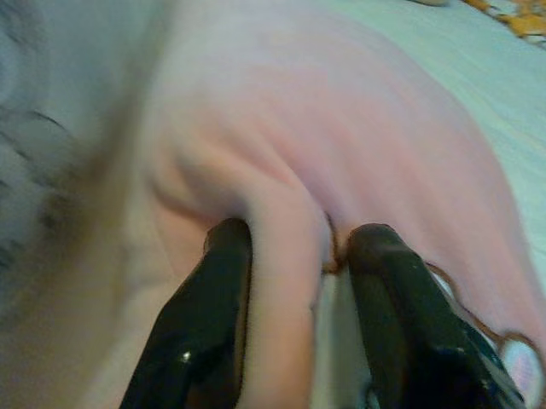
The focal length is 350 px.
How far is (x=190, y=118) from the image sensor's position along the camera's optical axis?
0.367 feet

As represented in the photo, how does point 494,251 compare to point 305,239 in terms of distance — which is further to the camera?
point 494,251

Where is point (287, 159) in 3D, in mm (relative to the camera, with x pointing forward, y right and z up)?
(102, 3, 13)

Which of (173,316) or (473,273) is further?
(473,273)

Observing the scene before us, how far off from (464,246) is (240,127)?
8.3 cm

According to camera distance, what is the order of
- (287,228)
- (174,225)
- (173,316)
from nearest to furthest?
(173,316), (287,228), (174,225)

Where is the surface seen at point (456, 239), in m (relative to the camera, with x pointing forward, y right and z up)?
(0.115, 0.060, -0.012)

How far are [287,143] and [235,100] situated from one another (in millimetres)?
24

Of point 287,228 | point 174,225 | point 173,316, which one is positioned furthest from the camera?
point 174,225

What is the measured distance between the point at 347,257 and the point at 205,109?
0.064m

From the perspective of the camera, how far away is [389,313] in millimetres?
67

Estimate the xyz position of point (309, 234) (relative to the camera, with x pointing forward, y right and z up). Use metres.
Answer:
(0.086, 0.008, -0.007)

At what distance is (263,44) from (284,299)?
118mm

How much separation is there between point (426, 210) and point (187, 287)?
3.40 inches

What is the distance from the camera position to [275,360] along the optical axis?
6.8 cm

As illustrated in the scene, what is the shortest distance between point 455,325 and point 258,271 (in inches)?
1.57

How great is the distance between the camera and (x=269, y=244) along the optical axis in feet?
0.266

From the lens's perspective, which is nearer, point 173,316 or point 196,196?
point 173,316

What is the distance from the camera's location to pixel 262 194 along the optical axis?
88 mm

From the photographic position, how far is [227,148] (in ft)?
0.328

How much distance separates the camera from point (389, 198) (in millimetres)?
114

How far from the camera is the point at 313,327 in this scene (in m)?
0.078

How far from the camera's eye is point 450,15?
868 mm
